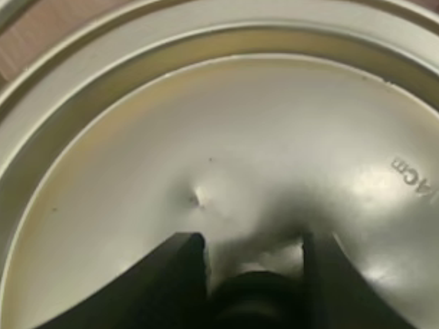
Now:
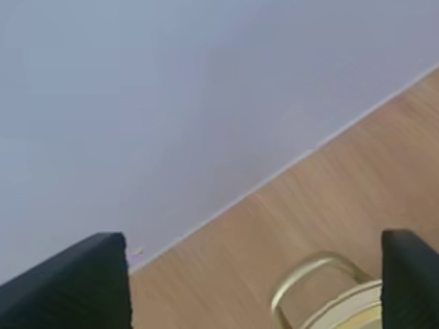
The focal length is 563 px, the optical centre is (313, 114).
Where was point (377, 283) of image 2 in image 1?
[192, 6]
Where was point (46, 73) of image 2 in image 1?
out of view
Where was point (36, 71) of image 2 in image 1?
out of view
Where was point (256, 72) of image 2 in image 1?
out of view
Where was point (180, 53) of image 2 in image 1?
out of view
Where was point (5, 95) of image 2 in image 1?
out of view
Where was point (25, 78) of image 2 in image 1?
out of view
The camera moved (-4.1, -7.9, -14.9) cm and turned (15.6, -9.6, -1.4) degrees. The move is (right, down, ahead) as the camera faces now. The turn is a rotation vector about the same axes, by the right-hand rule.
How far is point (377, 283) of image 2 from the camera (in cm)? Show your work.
Same point in image 1: (192, 6)
Lens distortion: small
With the camera's turn undone = (192, 6) rotated by (-15.6, 9.6, 1.4) degrees = (290, 160)
Parallax in y = 160 - 283 = -123 px
Pixels from centre = 160 - 114 = 46 px
Depth = (focal length * move down - pixels from centre * move ahead) / parallax = (563 * (-7.9) - 46 * (-14.9)) / (-123) = (-4447.7 - (-685.4)) / (-123) = -3762.3 / (-123) = 30.6 cm
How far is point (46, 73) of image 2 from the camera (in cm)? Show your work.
Same point in image 1: out of view, so can't triangulate
Depth: about 23.9 cm
